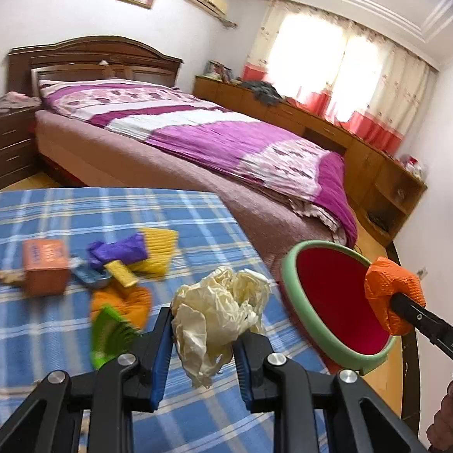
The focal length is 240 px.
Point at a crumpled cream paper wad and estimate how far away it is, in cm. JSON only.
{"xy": [220, 311], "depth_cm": 9.0}
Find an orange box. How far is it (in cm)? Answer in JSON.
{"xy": [47, 267], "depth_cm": 19.9}
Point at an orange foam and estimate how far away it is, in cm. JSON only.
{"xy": [392, 292], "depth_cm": 16.9}
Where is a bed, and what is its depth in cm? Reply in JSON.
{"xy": [208, 144], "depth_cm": 87.5}
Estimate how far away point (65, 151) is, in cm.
108.7
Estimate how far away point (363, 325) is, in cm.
38.6
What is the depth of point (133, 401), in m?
0.063
